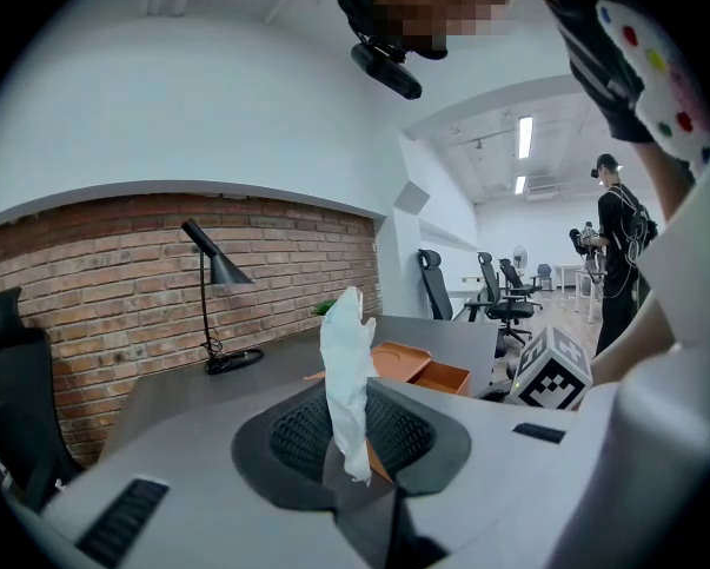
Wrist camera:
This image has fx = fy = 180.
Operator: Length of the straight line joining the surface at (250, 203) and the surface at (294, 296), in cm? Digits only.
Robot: 51.0
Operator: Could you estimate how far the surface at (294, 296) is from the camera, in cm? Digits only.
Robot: 88.4
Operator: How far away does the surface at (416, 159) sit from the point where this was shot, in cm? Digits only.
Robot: 124.6
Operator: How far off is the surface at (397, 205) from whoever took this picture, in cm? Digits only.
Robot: 126.1
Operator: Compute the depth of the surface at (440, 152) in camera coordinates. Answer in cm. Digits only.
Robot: 271.1
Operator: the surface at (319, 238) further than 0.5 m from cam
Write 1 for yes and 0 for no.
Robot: 1
